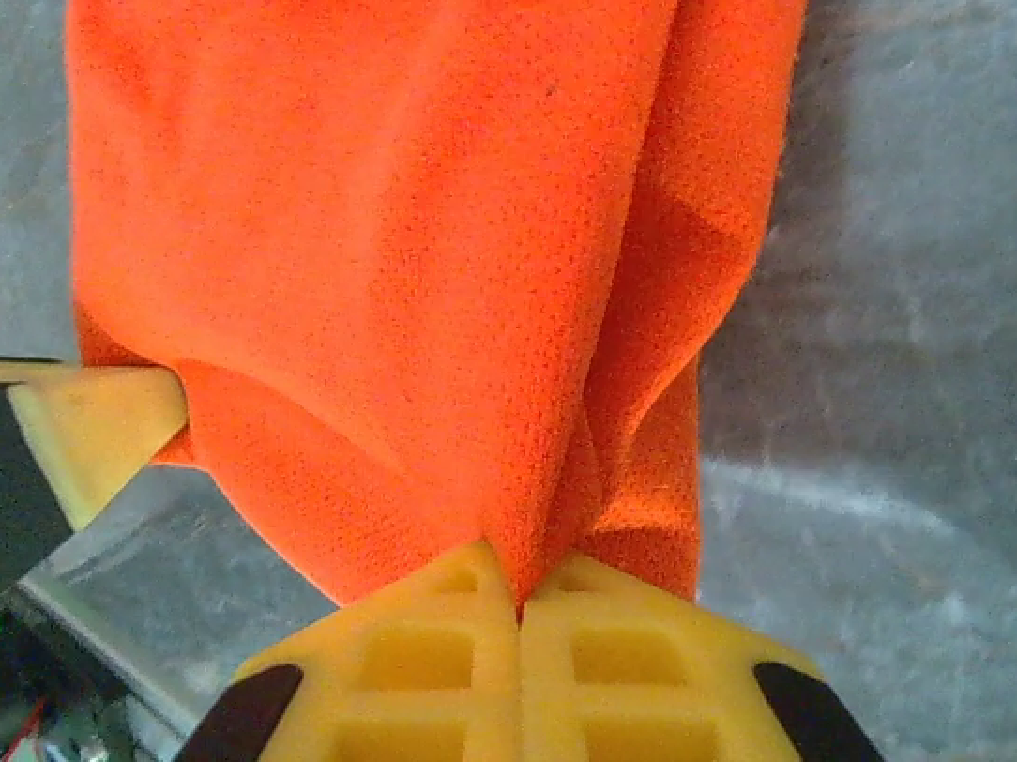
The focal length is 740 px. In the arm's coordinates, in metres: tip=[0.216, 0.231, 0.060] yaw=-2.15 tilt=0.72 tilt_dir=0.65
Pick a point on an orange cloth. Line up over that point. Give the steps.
Orange cloth: pixel (430, 128)
Spot straight below the gripper: (600, 528)
Offset right in the image ≈ -0.033 m
Offset up in the image ≈ 0.056 m
Image right, in the arm's axes = (cos(yaw), sin(yaw)) = (cos(-2.15), sin(-2.15)) = (-0.547, -0.837)
Image up, in the arm's axes = (-sin(yaw), cos(yaw)) = (0.837, -0.547)
Move = offset right × image right + offset up × image up = -0.033 × (-0.547, -0.837) + 0.056 × (0.837, -0.547) = (0.065, -0.003) m
Target = tip + move = (0.216, 0.231) + (0.065, -0.003) = (0.281, 0.228) m
Length of the move = √(0.065² + (-0.003)²) = 0.065 m
Already lined up (within 0.02 m)? 0.065 ≥ 0.02, so no
